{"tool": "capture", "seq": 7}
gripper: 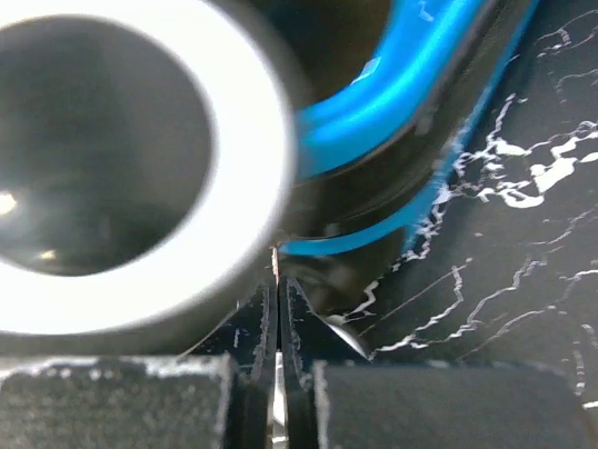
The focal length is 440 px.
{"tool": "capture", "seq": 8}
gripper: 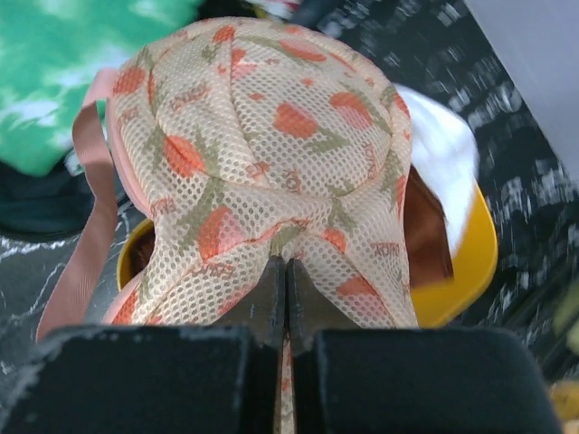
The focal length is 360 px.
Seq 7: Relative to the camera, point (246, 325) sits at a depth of 0.098 m.
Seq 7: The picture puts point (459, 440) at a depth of 0.031 m.
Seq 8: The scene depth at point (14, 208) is 0.275 m.
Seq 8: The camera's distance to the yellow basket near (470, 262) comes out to 0.335 m.
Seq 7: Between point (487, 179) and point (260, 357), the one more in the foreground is point (260, 357).
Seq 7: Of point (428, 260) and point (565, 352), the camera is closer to point (565, 352).
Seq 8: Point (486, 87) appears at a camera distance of 0.458 m.
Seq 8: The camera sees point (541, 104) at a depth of 0.456 m.
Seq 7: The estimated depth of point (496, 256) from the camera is 0.251 m.
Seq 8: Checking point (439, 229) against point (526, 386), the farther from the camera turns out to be point (439, 229).
